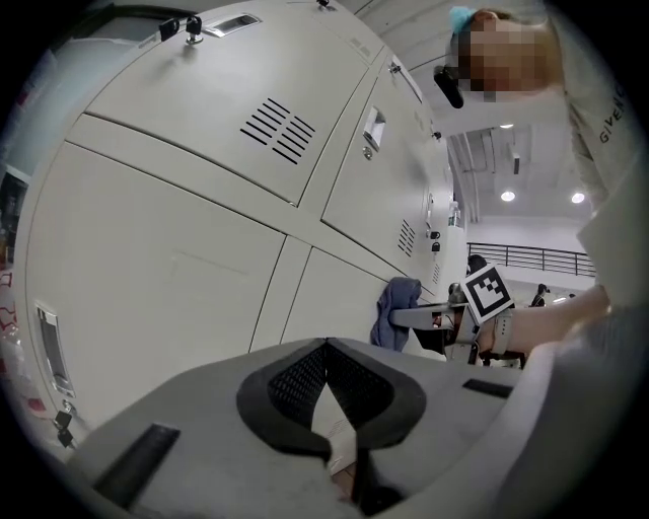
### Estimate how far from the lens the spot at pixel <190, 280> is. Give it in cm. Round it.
Roughly 10 cm.

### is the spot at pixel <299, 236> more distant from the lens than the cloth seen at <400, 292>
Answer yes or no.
no

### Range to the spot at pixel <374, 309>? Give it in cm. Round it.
Somewhere near 25 cm.

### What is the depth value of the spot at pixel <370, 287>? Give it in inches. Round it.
Maybe 9 in.

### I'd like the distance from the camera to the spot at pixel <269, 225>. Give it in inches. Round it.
Estimated at 5 in.

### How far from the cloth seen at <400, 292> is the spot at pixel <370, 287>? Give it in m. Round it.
About 0.06 m apart.

